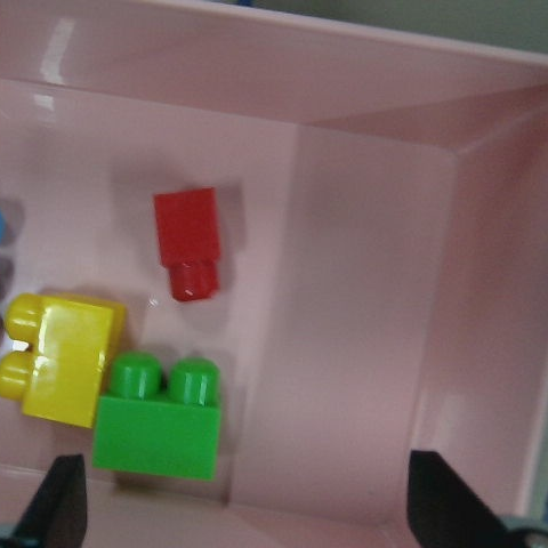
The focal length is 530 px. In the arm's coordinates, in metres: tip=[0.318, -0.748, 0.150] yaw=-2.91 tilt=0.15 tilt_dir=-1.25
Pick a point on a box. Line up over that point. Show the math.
Box: pixel (236, 51)
Spot straight below the gripper: (231, 389)
Gap right in the picture ≈ 0.003 m
Gap up in the picture ≈ 0.153 m
Picture right, in the arm's axes = (cos(yaw), sin(yaw)) = (cos(-2.91), sin(-2.91)) = (-0.973, -0.230)
Picture up, in the arm's axes = (-sin(yaw), cos(yaw)) = (0.230, -0.973)
Move = gap right × picture right + gap up × picture up = 0.003 × (-0.973, -0.230) + 0.153 × (0.230, -0.973) = (0.032, -0.150) m
Goal = tip + move = (0.318, -0.748) + (0.032, -0.150) = (0.350, -0.898) m
Length of the move = √(0.032² + (-0.150)²) = 0.153 m
Lined up before moving (within 0.02 m)? 0.153 ≥ 0.02, so no
